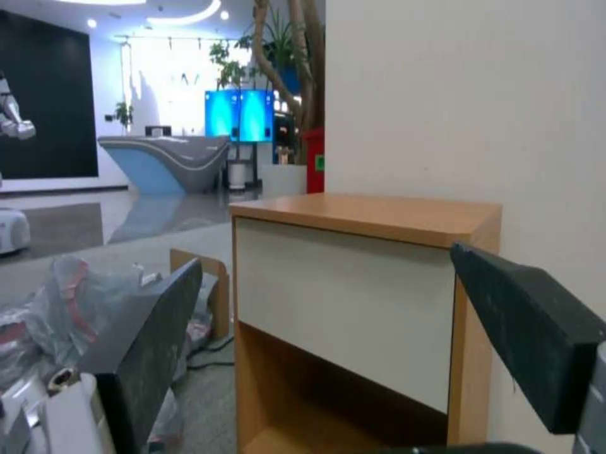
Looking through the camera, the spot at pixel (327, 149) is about 0.798 m away.
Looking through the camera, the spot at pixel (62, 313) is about 0.816 m away.
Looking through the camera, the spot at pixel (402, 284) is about 0.380 m away.
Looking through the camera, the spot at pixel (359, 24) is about 0.709 m away.
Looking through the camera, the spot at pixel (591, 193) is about 0.506 m away.
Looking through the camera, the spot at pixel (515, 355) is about 0.094 m away.
